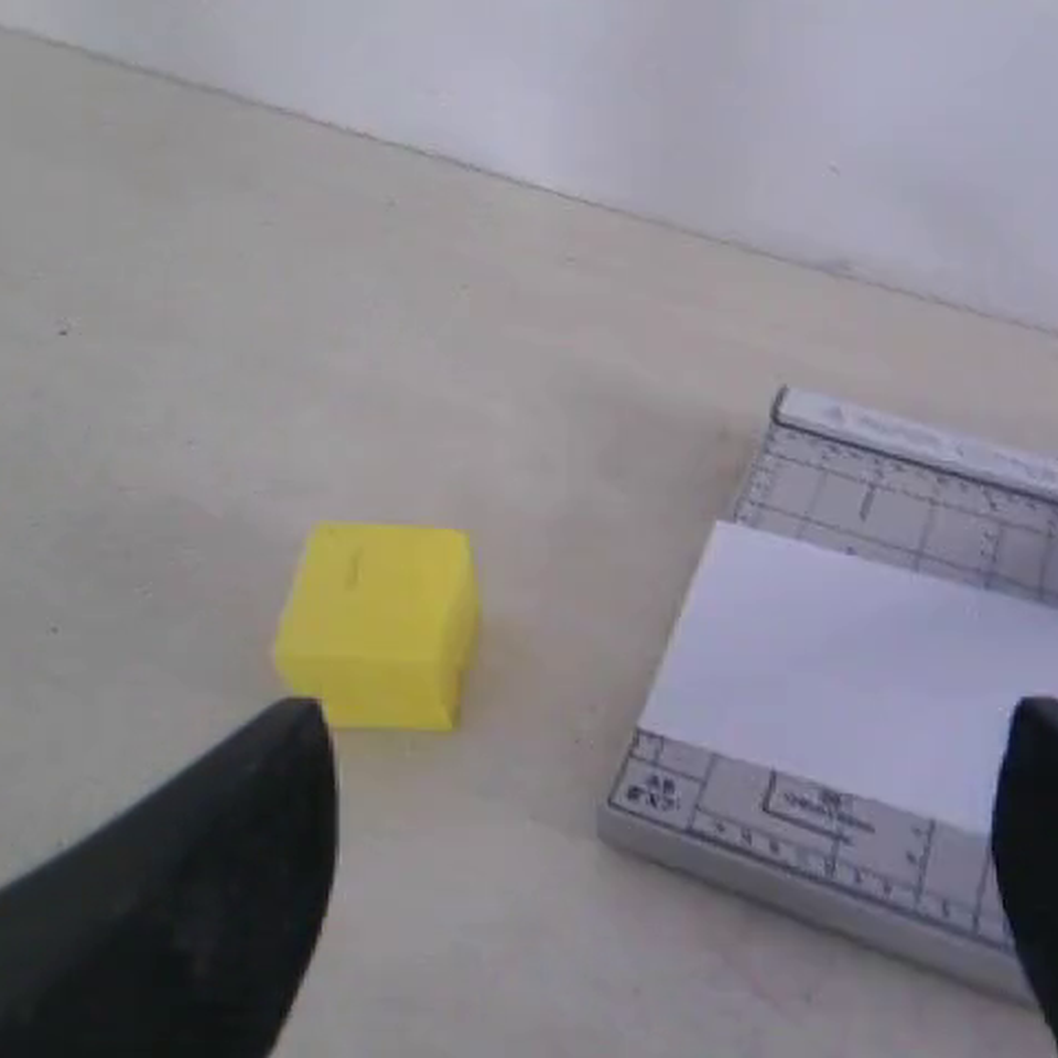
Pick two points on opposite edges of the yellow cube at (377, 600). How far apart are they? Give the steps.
True size ~ 8.1 cm
Edge pixels: (371, 725), (382, 525)
Apparent size = sqrt((382 - 371)**2 + (725 - 525)**2) = 200 px
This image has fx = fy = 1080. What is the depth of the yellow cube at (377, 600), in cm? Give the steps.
Distance = focal length * true size / apparent size = 1080 * 8.1 / 200 = 43.7 cm
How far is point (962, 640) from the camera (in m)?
0.435
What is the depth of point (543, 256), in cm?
64.3
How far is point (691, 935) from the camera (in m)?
0.398
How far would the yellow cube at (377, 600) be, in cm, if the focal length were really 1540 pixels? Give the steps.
Distance = focal length * true size / apparent size = 1540 * 8.1 / 200 = 62.4 cm
